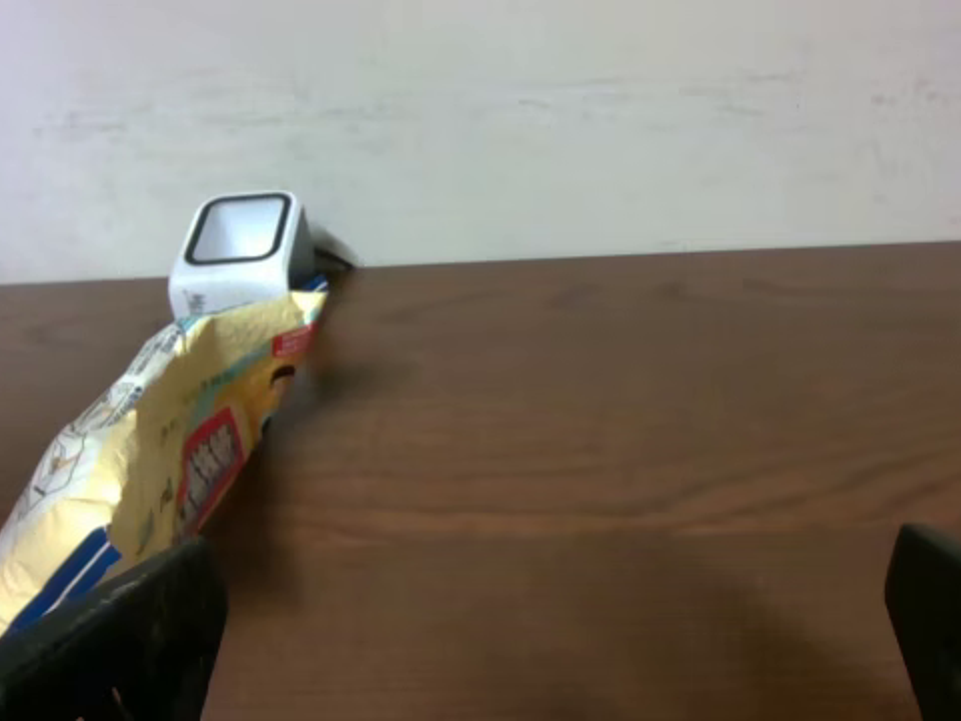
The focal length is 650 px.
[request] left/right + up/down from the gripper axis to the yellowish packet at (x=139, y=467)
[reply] left: 15.2 cm, down: 6.6 cm
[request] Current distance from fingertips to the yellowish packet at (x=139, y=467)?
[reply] 21.0 cm
